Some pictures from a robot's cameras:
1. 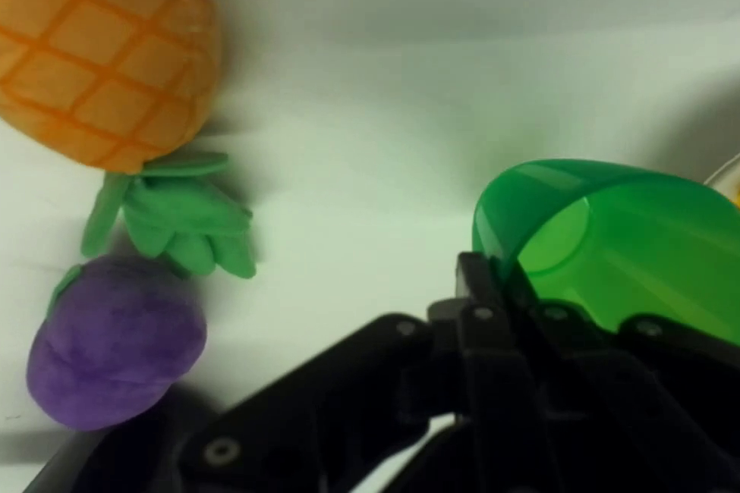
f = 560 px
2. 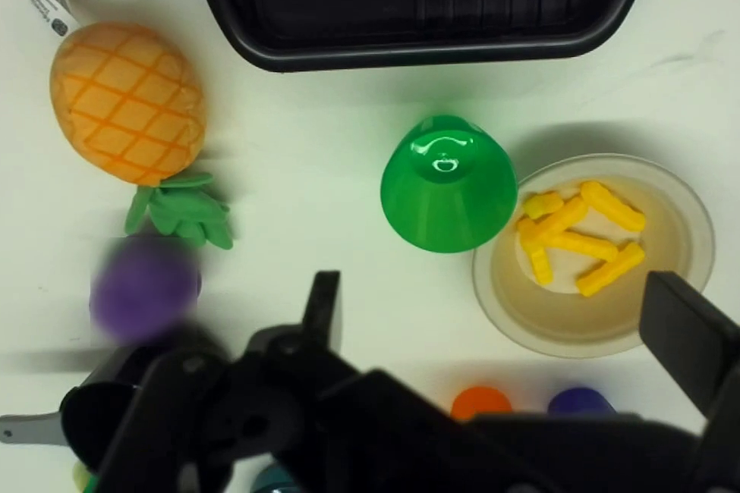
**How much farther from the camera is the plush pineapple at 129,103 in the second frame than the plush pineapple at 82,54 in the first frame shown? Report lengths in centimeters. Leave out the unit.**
14.3

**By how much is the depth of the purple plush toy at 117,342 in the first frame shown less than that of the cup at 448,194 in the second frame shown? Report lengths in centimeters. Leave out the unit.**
10.1

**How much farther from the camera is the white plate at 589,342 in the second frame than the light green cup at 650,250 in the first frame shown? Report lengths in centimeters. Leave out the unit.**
22.5

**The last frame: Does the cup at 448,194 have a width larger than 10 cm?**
No

